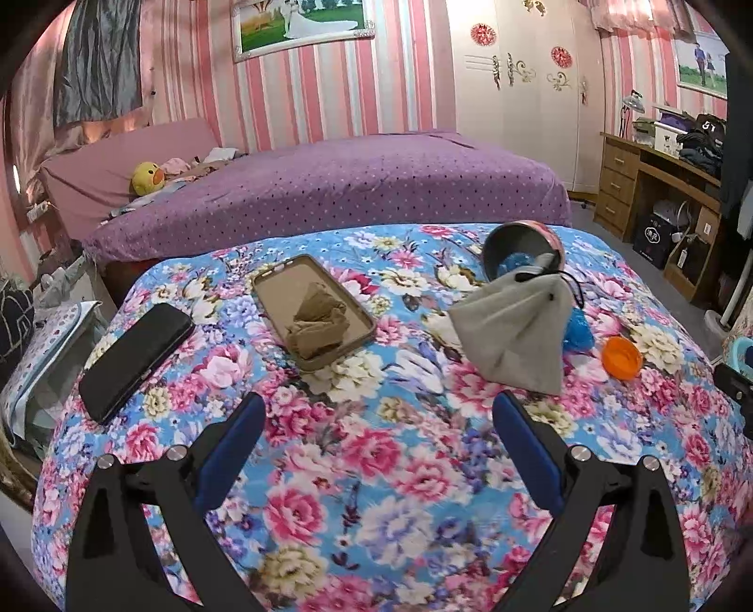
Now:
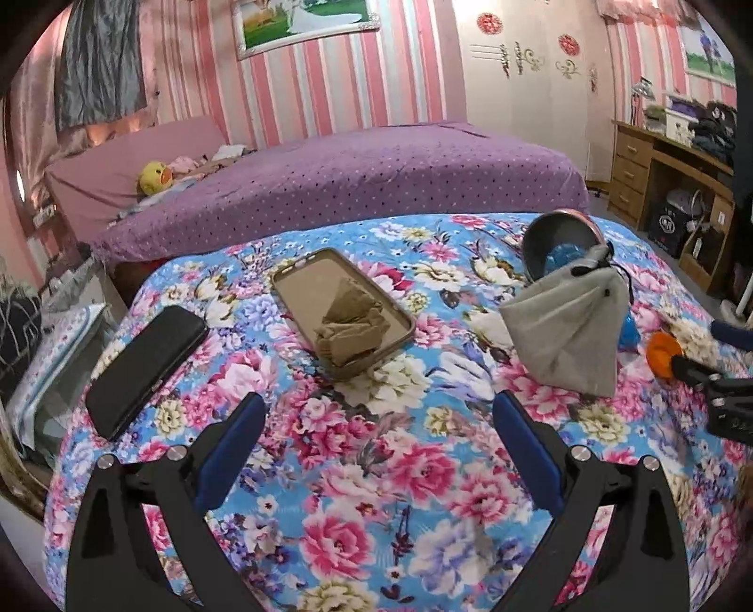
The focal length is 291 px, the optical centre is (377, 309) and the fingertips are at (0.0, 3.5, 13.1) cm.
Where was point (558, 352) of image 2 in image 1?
[503, 352]
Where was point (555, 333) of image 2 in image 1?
[499, 334]
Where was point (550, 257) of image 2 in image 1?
[503, 265]
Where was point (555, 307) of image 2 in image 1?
[498, 310]
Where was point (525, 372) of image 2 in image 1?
[475, 370]
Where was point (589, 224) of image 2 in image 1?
[545, 234]
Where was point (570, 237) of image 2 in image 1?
[531, 246]
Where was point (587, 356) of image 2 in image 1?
[532, 356]
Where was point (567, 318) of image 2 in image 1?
[510, 320]
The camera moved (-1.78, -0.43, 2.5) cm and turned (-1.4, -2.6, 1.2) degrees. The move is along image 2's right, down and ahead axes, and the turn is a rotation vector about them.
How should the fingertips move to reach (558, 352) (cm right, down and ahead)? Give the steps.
In image 1: (503, 352)
Lens distortion: too large to triangulate
Depth by eye ≈ 14.9 cm
Right of the camera ≈ 10.9 cm
Down from the camera ≈ 2.6 cm
Offset = (right, down, depth) - fingertips = (10.9, 2.6, 14.9) - (0.0, 3.5, 13.1) = (10.9, -0.9, 1.8) cm
If I closed now, would that point be between the fingertips? no
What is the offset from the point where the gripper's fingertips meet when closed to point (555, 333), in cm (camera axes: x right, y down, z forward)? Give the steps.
In image 1: (499, 334)
Lens distortion: too large to triangulate
Depth by eye ≈ 14.7 cm
Right of the camera ≈ 10.5 cm
Down from the camera ≈ 1.4 cm
Offset = (right, down, depth) - fingertips = (10.5, 1.4, 14.7) - (0.0, 3.5, 13.1) = (10.5, -2.1, 1.6) cm
If I closed now, would that point be between the fingertips? no
